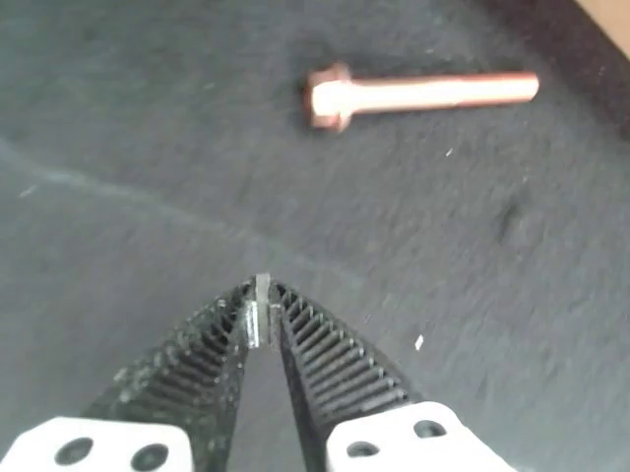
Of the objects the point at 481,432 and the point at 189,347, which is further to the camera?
the point at 481,432

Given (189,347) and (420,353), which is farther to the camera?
(420,353)

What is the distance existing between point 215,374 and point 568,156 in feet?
0.442

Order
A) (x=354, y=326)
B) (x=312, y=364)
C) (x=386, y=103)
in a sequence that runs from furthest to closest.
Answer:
(x=354, y=326) > (x=386, y=103) > (x=312, y=364)

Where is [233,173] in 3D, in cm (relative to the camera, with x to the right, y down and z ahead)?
(-2.4, -1.9, 14.8)

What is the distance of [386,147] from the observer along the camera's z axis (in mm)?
148

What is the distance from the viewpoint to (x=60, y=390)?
176mm

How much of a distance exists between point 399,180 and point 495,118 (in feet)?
0.119

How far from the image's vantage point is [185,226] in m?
0.154

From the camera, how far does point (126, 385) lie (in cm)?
8.4

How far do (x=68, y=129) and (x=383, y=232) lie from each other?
4.25 inches

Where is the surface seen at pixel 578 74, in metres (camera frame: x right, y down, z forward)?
(0.087, -0.050, 0.143)

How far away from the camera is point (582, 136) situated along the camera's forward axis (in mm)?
150

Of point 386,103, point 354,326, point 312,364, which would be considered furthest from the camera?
point 354,326

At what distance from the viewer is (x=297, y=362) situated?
9.8 cm

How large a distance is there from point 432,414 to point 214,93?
0.353ft

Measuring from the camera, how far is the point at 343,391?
0.089 metres

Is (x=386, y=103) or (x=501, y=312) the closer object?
(x=386, y=103)

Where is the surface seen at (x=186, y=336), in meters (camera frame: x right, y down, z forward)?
(-0.027, 0.024, 0.100)

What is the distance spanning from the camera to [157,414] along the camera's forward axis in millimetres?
80

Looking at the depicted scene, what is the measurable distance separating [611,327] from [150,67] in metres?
0.197

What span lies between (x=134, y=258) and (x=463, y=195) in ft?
0.383

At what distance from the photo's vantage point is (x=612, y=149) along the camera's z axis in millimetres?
153
